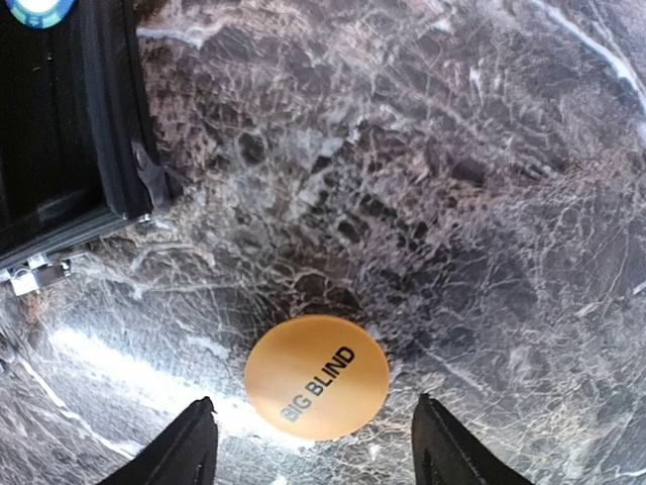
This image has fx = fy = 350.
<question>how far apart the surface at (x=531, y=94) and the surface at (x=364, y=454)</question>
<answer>roughly 15 cm</answer>
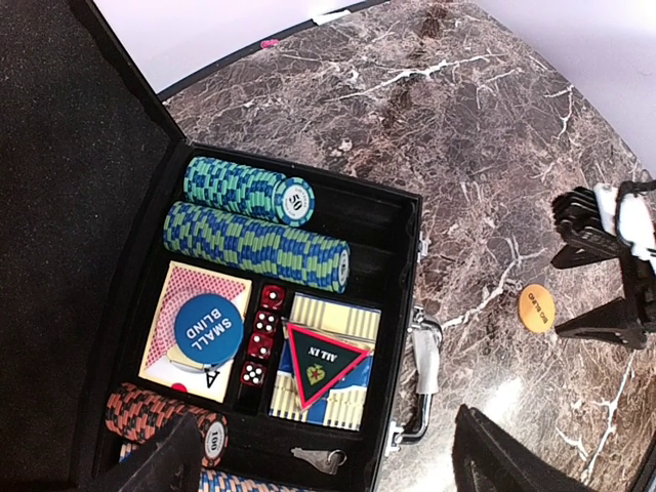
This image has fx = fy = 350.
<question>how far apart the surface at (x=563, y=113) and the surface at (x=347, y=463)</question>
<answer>roughly 54 cm</answer>
